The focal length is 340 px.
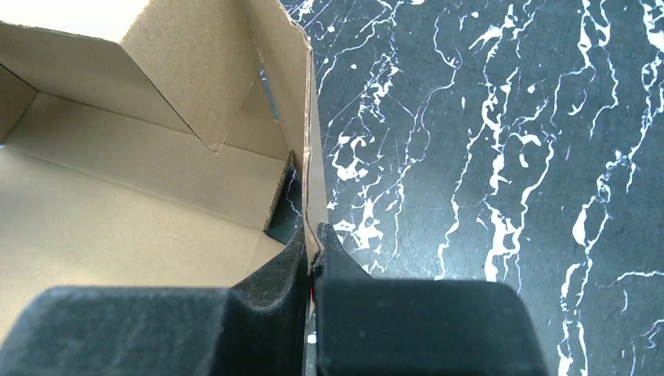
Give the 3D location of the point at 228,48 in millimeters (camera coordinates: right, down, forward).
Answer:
(-45, -62, 147)

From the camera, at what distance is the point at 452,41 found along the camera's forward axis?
0.310 metres

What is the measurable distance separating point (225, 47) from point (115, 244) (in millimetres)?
192

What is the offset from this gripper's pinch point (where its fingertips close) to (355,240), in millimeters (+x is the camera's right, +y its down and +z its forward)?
(26, 20, 116)

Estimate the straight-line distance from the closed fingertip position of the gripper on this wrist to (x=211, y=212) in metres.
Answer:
0.146

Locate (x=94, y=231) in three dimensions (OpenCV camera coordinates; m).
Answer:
(-0.183, 0.031, 0.258)

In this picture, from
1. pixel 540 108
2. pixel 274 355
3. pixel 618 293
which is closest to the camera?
pixel 274 355

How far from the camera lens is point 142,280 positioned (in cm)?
25.0

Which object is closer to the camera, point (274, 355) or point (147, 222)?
point (274, 355)

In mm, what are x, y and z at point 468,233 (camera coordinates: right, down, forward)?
(104, 32, 259)

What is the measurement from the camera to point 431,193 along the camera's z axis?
0.271 metres

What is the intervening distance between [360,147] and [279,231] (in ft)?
0.318

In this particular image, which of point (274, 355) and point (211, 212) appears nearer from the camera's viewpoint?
point (274, 355)

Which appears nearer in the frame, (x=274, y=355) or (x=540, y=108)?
(x=274, y=355)

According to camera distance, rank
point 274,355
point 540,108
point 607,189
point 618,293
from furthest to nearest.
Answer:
point 540,108 → point 607,189 → point 618,293 → point 274,355

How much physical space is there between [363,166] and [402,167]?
0.031 metres

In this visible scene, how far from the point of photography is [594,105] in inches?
11.04

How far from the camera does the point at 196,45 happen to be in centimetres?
13.1

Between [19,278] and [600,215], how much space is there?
437mm

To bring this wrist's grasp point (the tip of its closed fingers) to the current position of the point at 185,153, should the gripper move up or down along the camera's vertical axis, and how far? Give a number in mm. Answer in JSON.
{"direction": "up", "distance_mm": 49}

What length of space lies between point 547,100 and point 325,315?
1.066ft

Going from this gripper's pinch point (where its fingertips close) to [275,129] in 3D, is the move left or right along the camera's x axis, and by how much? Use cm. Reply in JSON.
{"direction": "left", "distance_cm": 3.2}

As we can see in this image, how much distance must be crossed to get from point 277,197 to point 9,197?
210 mm

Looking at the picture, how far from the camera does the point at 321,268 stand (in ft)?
0.304

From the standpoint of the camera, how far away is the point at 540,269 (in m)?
0.247

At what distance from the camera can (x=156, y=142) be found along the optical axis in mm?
280

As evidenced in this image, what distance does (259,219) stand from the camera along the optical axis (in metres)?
0.268
